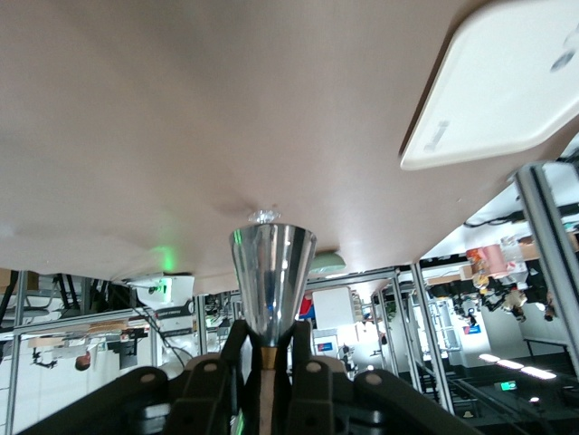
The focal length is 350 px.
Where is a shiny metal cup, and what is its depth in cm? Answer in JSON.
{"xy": [272, 254], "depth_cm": 14.3}
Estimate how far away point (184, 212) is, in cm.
65.3
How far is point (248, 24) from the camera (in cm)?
27.2
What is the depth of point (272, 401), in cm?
12.8
